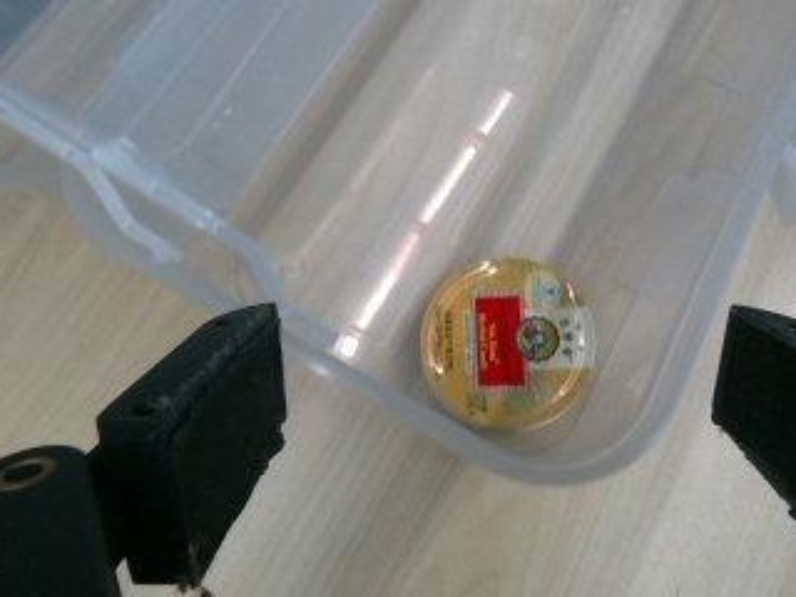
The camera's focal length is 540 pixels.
Q: gripper aperture needed for the round candy tin at (508, 329) in cm?
A: roughly 6.8 cm
Q: From this vantage point, how far off is the round candy tin at (508, 329) in cm?
A: roughly 21.4 cm
